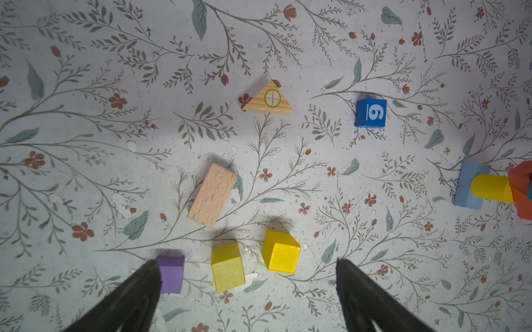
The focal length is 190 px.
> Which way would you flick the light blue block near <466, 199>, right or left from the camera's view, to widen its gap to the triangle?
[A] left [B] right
B
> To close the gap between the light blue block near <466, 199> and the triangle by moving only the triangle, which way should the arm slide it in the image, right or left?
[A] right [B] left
A
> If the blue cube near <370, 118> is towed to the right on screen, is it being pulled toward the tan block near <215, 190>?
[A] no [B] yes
A
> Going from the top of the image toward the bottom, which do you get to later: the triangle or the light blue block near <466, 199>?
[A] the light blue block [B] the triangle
A
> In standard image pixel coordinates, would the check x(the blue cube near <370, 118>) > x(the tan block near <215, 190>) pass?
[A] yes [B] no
A
